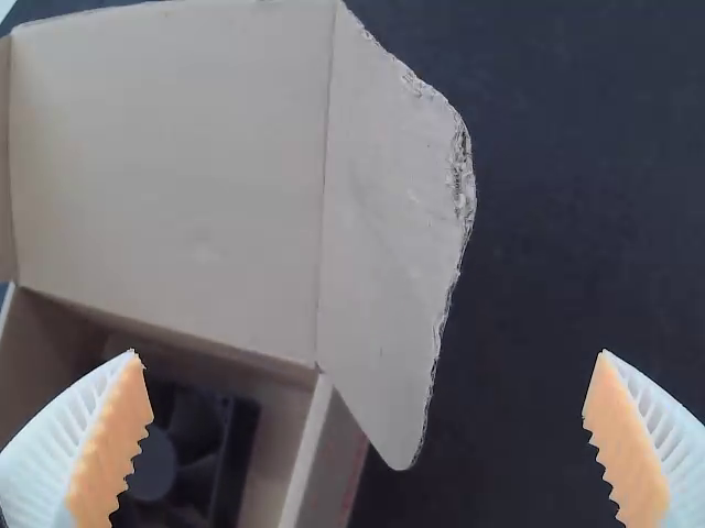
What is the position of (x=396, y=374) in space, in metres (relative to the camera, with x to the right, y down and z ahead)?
(0.008, 0.023, 0.145)

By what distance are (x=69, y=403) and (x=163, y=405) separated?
19.1 cm

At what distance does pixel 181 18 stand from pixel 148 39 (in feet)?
0.05

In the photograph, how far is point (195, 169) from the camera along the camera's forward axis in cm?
20.3

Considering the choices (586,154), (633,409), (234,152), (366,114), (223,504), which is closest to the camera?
(633,409)

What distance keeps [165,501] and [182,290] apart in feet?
0.39

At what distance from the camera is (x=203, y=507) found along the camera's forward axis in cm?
27.1

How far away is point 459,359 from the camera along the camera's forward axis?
28.8 centimetres

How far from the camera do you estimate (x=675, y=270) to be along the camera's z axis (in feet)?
0.91

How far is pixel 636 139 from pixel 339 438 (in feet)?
0.76

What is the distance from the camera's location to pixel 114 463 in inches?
4.05

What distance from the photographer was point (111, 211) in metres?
0.22

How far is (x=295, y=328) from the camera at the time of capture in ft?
0.68

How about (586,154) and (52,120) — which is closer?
(52,120)

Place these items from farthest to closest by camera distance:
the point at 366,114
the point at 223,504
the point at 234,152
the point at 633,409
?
the point at 223,504 → the point at 234,152 → the point at 366,114 → the point at 633,409

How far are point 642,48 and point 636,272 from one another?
0.515 feet

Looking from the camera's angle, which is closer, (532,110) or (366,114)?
(366,114)

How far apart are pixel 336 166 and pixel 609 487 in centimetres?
19.6

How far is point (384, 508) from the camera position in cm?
27.0

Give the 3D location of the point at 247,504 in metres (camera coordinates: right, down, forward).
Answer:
(-0.057, 0.115, 0.282)

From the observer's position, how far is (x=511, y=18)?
35.1 centimetres

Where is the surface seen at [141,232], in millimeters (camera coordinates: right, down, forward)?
(-83, -17, 216)
